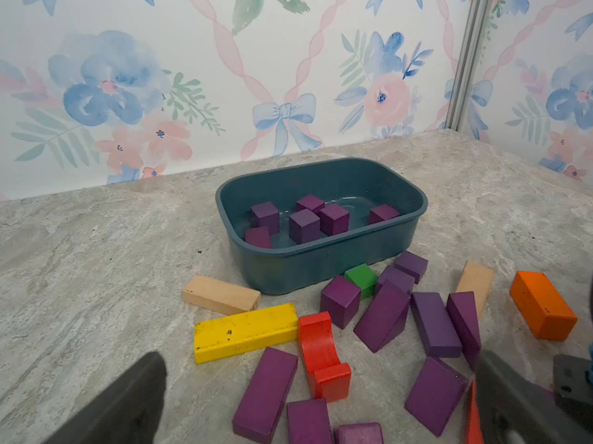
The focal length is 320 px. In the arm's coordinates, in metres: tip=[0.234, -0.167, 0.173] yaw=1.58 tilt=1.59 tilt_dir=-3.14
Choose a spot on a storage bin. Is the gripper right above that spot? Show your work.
Storage bin: pixel (316, 267)
Where the gripper would land: below the image
Offset right in the image: about 0.002 m
Offset up in the image: about 0.198 m
Image right, in the arm's axes = (cos(yaw), sin(yaw)) = (cos(1.58), sin(1.58)) = (-0.009, 1.000)
Image up, in the arm's axes = (-sin(yaw), cos(yaw)) = (-1.000, -0.009)
Move = offset right * image right + offset up * image up = 0.002 * (-0.009, 1.000) + 0.198 * (-1.000, -0.009) = (-0.198, 0.000) m
New position = tip + move = (0.234, -0.167) + (-0.198, 0.000) = (0.036, -0.167) m
Length of the move = sqrt((-0.198)^2 + 0.000^2) = 0.198 m
Lined up (within 0.02 m)? 0.198 >= 0.02, so no
